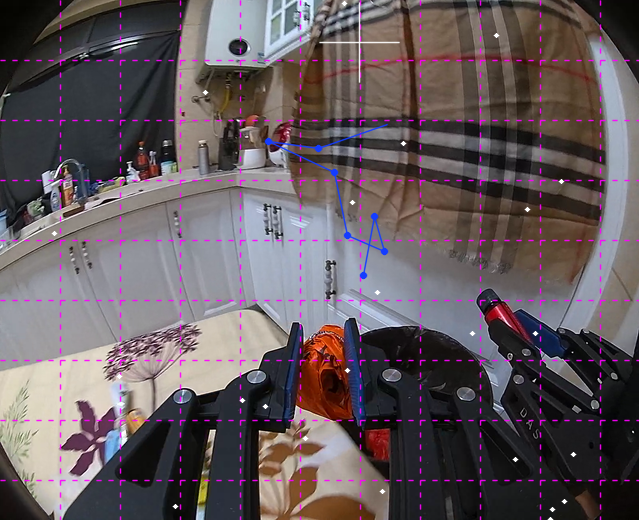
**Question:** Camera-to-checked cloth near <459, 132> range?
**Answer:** 262 mm.

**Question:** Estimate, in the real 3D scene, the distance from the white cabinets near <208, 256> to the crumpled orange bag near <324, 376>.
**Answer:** 1062 mm.

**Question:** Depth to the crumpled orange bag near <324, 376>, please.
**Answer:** 103 mm.

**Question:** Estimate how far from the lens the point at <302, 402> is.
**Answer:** 108 mm.

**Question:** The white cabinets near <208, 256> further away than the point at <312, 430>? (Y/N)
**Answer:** Y.

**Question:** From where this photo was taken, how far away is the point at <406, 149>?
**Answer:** 331 mm.

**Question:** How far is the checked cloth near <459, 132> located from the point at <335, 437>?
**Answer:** 392 mm.

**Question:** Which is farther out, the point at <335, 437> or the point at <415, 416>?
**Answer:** The point at <335, 437>.

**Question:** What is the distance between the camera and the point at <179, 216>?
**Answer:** 870 mm.

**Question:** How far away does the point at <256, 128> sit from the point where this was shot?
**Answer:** 1090 mm.

